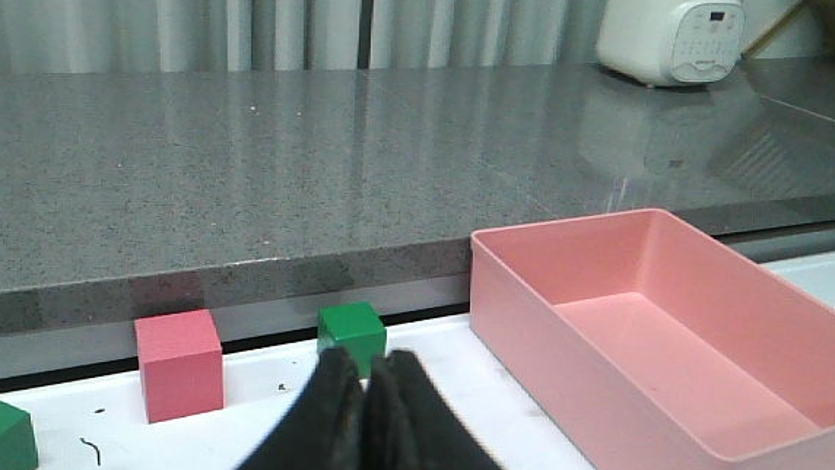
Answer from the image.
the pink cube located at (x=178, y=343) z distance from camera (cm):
56.1
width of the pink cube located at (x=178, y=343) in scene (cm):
6.0
